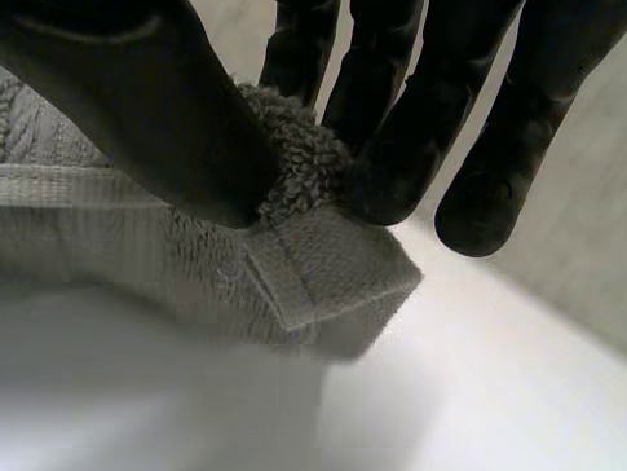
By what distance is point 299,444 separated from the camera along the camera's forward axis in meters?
0.288

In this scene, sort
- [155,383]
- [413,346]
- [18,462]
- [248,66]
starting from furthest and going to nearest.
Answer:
[248,66], [413,346], [155,383], [18,462]

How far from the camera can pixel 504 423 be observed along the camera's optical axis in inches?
14.24

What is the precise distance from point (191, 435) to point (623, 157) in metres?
0.457

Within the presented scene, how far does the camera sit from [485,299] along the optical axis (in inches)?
19.48

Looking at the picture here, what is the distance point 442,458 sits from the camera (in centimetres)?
31.7

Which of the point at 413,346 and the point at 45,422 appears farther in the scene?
the point at 413,346

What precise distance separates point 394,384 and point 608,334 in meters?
0.287

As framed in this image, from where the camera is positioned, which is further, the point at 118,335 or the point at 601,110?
the point at 601,110

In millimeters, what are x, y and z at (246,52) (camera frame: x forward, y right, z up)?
(674, -88, 238)

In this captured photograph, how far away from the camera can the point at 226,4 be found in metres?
0.678

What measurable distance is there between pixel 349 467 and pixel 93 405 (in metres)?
0.145

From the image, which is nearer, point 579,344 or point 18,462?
point 18,462

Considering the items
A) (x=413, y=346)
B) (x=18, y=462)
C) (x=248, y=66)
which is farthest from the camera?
(x=248, y=66)

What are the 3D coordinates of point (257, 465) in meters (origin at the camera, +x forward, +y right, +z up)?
(0.269, -0.030, -0.124)

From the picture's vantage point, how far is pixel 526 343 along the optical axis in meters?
0.457

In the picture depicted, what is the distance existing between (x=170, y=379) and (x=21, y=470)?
0.280 feet

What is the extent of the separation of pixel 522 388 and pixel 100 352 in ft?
1.039

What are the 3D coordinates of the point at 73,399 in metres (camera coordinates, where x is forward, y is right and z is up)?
(0.259, -0.124, -0.085)

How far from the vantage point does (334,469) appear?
0.284m

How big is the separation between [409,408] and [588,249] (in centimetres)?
28.9

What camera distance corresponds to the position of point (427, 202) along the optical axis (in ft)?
1.904

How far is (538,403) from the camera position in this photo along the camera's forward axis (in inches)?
15.55
